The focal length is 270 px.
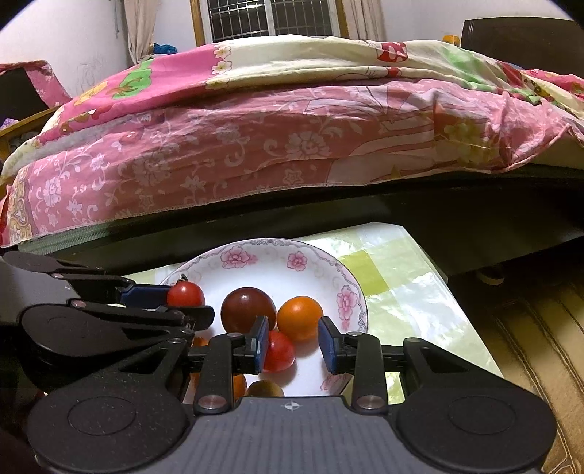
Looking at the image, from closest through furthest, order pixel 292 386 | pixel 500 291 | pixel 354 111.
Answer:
1. pixel 292 386
2. pixel 354 111
3. pixel 500 291

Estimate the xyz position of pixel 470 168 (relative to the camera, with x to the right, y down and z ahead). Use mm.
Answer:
(217, -109, 268)

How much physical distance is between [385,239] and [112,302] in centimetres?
25.0

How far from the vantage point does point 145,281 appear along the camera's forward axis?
271 mm

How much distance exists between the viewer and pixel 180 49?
187.9cm

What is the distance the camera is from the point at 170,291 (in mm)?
189

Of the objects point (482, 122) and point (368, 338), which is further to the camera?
point (482, 122)

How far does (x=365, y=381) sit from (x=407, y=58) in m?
0.379

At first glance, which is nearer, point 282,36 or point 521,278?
point 282,36

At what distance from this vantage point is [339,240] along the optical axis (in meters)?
0.275

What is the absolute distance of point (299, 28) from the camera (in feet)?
6.880

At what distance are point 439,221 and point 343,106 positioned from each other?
182mm

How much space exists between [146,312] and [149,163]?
187 millimetres

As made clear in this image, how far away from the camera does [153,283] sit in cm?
26.8

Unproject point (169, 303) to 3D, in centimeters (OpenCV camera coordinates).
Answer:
(-9.4, 3.5, 18.7)

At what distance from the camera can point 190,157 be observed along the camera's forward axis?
0.245 metres

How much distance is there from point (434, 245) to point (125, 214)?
1.256 ft

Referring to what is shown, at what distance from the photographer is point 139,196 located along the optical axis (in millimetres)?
257

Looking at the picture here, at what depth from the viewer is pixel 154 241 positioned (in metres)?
0.276

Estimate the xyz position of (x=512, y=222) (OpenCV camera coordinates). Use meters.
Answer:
(0.345, -0.055, 0.322)

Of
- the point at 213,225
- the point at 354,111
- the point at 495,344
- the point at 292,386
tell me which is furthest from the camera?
the point at 495,344

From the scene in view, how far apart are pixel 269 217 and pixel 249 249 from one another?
45 millimetres
